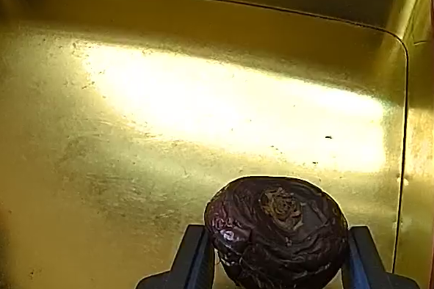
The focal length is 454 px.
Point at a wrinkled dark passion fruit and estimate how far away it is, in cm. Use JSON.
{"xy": [276, 238], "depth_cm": 10.5}
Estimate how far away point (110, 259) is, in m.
0.149
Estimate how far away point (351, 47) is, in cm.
20.9
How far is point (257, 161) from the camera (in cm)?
17.4
